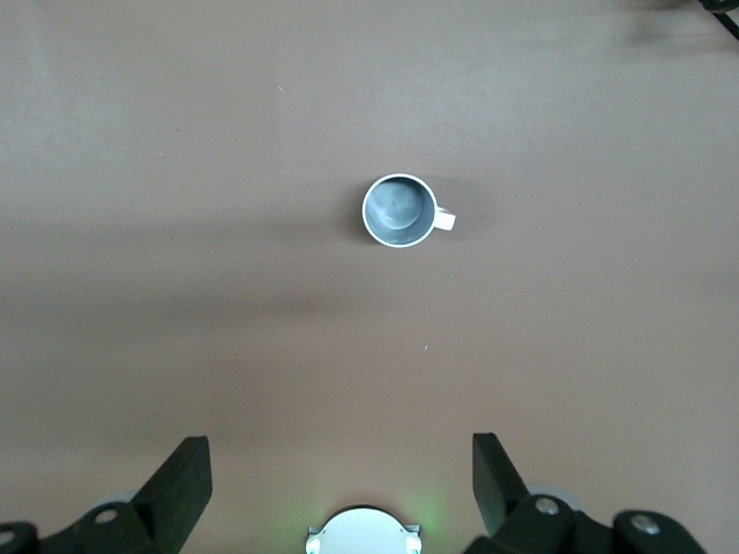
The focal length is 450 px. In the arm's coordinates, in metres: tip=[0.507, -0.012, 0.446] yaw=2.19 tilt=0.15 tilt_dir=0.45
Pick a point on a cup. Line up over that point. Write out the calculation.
Cup: at (401, 212)
Where the gripper would land: (369, 236)
Gap right in the picture ≈ 0.042 m
Gap up in the picture ≈ 0.031 m
Picture right, in the arm's axes = (cos(yaw), sin(yaw)) = (cos(2.19), sin(2.19)) = (-0.580, 0.814)
Picture up, in the arm's axes = (-sin(yaw), cos(yaw)) = (-0.814, -0.580)
Move = gap right × picture right + gap up × picture up = 0.042 × (-0.580, 0.814) + 0.031 × (-0.814, -0.580) = (-0.050, 0.016) m
Target = tip + move = (0.507, -0.012) + (-0.050, 0.016) = (0.457, 0.004) m
Distance to move = √((-0.050)² + 0.016²) = 0.052 m
Lined up already (within 0.02 m)? 0.052 ≥ 0.02, so no
